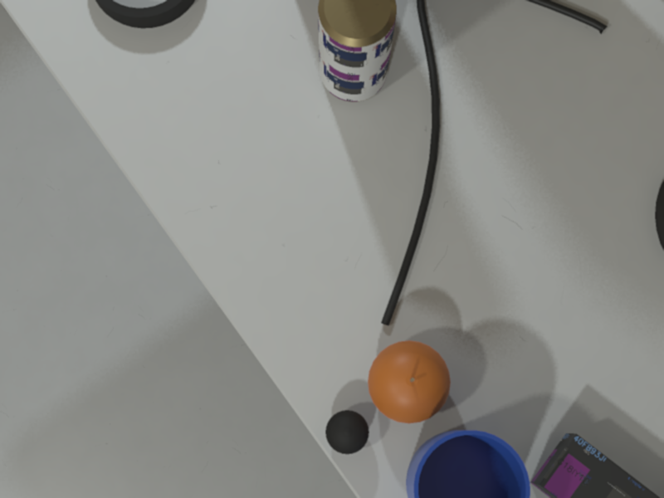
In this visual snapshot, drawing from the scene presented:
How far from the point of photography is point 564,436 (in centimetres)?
82.2

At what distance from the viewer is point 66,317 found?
1.448 m

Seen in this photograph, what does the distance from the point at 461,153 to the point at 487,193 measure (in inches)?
1.46

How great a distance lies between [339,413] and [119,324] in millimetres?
698

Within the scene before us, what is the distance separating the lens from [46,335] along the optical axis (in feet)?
4.737

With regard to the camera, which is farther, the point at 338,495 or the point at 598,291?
the point at 338,495

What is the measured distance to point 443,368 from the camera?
2.604ft

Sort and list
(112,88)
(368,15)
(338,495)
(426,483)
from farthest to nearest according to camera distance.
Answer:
(338,495) → (112,88) → (426,483) → (368,15)

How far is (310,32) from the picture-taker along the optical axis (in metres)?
0.879

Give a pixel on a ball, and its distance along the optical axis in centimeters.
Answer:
(347,432), 79.7 centimeters

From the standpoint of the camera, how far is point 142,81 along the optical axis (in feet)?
2.863

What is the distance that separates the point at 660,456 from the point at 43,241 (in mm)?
907

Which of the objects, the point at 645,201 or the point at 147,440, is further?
the point at 147,440

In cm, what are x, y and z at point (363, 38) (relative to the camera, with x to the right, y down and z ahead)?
(2.1, -14.0, 73.8)

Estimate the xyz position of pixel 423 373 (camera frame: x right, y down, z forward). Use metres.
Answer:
(0.065, 0.087, 0.782)

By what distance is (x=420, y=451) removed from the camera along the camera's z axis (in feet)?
2.596

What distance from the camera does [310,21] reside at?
0.881 metres

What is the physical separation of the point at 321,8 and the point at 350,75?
0.238 ft
